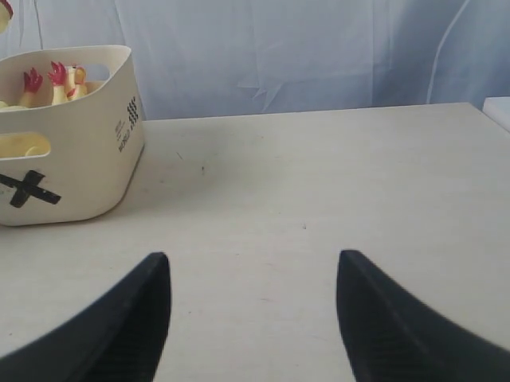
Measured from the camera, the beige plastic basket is 15.8 inches away.
